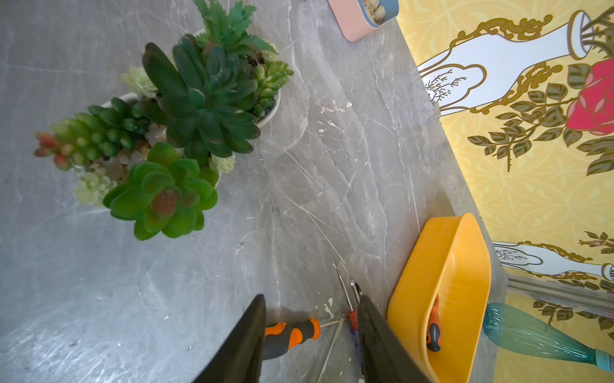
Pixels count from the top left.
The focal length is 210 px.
| side shift to align with the potted succulent at (185, 116) (cm; count left as positive) | 7.2 |
| side shift to align with the orange screwdriver at (288, 334) (cm; count left as positive) | 1.9 |
| fingertips to the potted succulent at (185, 116) along approach axis (cm) | 6.8 |
| fingertips to the orange screwdriver at (288, 334) along approach axis (cm) | 6.2 |
| wrist frame vert delta from the tool axis to the potted succulent at (185, 116) (cm; count down as positive) | -6.6 |
